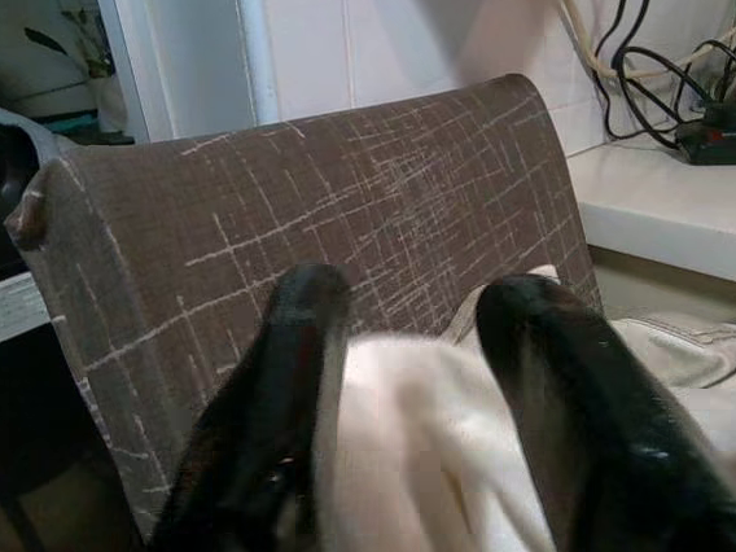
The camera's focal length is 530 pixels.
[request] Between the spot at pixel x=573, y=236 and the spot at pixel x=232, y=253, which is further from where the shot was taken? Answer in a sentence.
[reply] The spot at pixel x=573, y=236 sits farther back.
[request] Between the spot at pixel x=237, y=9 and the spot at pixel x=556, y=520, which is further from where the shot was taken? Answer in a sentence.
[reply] The spot at pixel x=237, y=9 sits farther back.
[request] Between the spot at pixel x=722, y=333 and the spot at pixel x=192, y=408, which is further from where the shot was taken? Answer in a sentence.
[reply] The spot at pixel x=722, y=333 sits farther back.
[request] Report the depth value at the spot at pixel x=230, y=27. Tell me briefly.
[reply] 12.0 inches from the camera.
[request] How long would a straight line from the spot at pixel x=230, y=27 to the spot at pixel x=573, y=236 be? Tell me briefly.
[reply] ~11.0 inches
